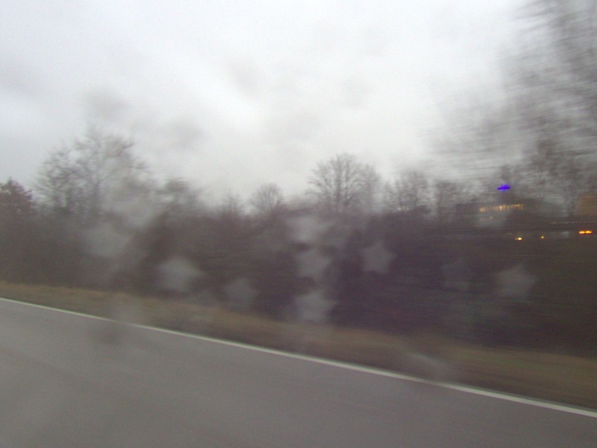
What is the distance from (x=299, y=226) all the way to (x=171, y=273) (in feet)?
15.4

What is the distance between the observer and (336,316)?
1276 centimetres

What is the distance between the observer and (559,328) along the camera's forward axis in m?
8.91

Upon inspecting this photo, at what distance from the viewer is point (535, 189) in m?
10.5

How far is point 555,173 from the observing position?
10506 mm

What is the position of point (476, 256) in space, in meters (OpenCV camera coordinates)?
(4.40, 0.78, 11.93)

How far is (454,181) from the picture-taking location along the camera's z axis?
14053 millimetres

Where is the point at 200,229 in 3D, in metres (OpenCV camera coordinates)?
(-3.57, 0.24, 18.73)

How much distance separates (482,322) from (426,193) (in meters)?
6.47

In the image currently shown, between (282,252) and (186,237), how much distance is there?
6188 mm

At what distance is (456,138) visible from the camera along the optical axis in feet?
37.4

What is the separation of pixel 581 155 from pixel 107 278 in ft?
62.8

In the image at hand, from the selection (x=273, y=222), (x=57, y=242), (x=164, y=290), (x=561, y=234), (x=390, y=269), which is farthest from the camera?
(x=57, y=242)

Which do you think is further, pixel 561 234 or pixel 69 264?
pixel 69 264

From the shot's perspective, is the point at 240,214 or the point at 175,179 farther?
the point at 175,179

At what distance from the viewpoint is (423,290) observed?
11008 mm

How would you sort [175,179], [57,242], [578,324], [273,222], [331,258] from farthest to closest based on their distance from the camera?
[57,242] > [175,179] > [273,222] > [331,258] > [578,324]

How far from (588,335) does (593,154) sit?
12.1ft

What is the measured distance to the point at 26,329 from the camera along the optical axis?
10430 millimetres

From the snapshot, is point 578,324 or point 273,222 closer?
point 578,324

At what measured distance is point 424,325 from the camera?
31.7ft

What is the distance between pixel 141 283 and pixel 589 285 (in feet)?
47.6

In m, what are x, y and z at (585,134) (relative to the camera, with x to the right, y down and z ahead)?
(5.95, -1.80, 9.89)
